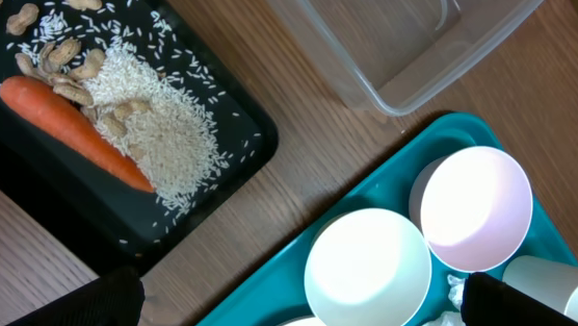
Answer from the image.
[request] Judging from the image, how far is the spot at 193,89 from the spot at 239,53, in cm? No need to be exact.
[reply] Best guess: 5 cm.
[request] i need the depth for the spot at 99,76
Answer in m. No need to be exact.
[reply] It's roughly 0.29 m from the lens.
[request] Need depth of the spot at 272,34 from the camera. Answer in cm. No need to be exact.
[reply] Depth: 32 cm.
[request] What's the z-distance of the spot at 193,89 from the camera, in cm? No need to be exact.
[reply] I'd say 31 cm.
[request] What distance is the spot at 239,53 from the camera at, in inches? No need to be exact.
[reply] Estimated at 12 in.
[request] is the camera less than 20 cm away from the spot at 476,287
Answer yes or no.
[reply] Yes
